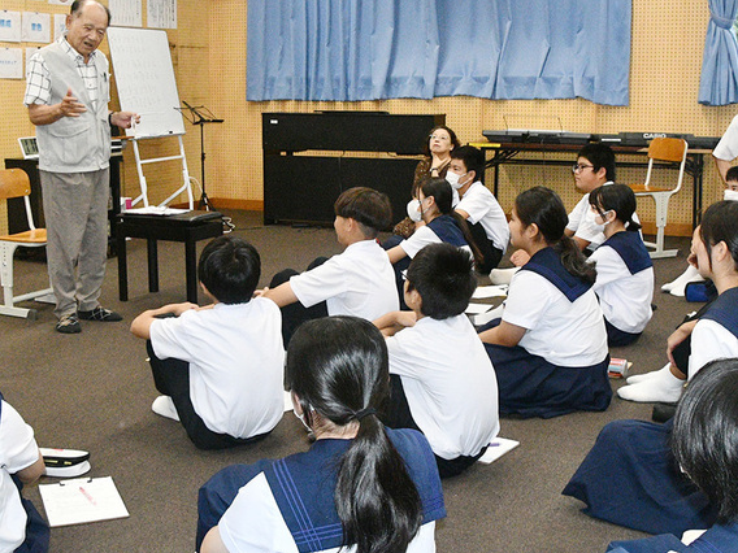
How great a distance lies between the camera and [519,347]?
3868mm

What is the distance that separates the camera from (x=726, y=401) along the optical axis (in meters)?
1.42

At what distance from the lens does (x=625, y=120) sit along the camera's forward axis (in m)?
7.90

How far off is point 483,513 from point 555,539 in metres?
0.24

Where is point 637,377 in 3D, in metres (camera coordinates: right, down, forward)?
(1.09, 0.41, 4.18)

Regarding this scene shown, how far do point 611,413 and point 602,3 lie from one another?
15.3 ft

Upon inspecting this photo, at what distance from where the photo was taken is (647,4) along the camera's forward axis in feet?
25.3

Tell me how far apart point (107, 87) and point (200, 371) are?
7.97 ft

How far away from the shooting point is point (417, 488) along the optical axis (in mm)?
1852

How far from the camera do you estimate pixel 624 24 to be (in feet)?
25.3

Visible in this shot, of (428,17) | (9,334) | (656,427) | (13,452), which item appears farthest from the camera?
(428,17)

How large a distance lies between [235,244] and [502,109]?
213 inches

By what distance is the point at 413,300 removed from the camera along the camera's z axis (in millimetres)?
3057

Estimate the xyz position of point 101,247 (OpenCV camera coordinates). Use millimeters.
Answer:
(-1333, -146, 5230)

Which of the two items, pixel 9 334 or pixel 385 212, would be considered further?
pixel 9 334

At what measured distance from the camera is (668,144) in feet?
23.5

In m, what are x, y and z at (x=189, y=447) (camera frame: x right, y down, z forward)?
(-0.61, 0.58, 3.54)

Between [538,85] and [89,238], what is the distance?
13.6 ft

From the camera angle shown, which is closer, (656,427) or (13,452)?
(13,452)

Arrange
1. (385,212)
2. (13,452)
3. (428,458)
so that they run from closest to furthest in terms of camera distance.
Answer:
(428,458)
(13,452)
(385,212)

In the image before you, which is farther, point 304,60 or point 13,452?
point 304,60

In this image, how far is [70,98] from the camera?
493cm

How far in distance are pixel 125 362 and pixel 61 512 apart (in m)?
1.58
